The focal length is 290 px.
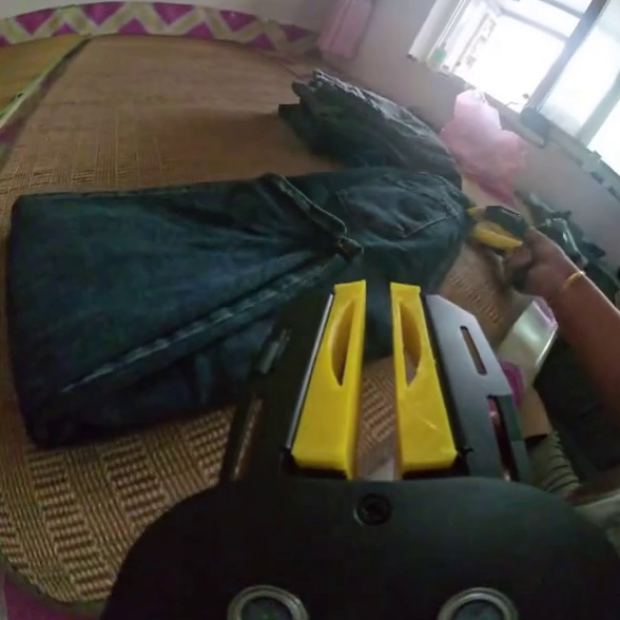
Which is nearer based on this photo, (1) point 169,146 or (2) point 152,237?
(2) point 152,237

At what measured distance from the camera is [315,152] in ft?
2.296

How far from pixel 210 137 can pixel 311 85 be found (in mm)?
312

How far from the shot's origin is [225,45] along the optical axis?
147.2 centimetres

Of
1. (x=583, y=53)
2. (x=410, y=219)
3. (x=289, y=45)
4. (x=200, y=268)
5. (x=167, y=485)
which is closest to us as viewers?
(x=167, y=485)

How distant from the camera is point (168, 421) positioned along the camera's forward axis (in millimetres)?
252

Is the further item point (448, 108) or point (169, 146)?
point (448, 108)

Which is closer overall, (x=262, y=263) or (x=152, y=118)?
(x=262, y=263)

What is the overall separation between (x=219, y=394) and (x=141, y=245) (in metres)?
0.185

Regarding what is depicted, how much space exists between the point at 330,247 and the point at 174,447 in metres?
0.289

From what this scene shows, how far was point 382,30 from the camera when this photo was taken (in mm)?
1515

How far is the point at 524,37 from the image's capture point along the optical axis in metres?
0.993

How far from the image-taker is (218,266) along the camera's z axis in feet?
1.082

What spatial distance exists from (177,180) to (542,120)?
1.793 metres

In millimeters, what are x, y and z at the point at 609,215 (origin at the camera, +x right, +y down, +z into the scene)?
(1547, -484, 962)

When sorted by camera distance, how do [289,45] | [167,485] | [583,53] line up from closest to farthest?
[167,485]
[583,53]
[289,45]

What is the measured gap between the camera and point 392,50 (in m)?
1.540

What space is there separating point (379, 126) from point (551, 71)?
148.8 cm

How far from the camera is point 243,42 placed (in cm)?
167.1

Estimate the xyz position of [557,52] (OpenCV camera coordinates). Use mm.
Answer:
(1348, -1535, 887)

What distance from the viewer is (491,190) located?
1085 millimetres

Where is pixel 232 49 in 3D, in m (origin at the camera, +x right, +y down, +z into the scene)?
(-0.615, -1.629, 1.464)

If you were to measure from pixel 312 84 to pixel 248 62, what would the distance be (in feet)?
3.293
